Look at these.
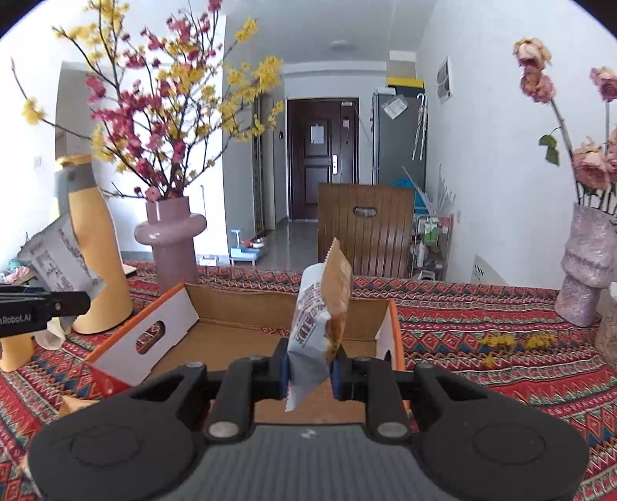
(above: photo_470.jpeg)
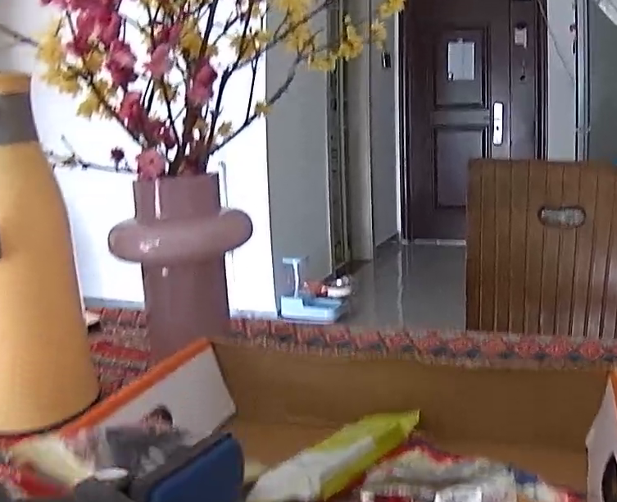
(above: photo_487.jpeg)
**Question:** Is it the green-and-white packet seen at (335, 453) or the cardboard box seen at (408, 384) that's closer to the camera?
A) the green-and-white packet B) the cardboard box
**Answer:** A) the green-and-white packet

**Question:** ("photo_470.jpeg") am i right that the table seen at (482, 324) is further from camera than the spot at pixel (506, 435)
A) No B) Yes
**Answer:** B) Yes

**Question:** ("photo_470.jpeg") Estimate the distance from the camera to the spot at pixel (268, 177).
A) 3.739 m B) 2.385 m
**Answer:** A) 3.739 m

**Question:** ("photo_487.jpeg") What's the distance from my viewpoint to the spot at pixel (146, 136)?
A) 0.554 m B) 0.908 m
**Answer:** A) 0.554 m

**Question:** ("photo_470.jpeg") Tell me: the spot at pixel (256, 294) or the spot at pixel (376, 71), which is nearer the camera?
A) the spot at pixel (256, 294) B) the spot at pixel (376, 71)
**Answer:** A) the spot at pixel (256, 294)

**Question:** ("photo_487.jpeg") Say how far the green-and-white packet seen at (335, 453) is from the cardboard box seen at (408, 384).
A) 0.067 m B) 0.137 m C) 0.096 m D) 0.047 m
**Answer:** C) 0.096 m

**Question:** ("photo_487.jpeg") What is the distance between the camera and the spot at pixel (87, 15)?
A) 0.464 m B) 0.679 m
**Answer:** A) 0.464 m

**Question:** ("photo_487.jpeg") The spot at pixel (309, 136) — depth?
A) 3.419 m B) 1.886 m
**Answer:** A) 3.419 m

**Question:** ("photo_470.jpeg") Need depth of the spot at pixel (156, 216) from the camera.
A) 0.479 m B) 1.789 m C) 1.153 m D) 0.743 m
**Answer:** A) 0.479 m

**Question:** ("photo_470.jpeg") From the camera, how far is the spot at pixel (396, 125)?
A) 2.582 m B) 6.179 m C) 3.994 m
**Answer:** A) 2.582 m

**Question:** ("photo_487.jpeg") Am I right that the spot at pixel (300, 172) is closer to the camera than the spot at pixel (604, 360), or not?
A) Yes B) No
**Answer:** B) No

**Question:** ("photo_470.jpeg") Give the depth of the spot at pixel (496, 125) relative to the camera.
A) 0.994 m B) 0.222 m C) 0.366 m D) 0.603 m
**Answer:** A) 0.994 m

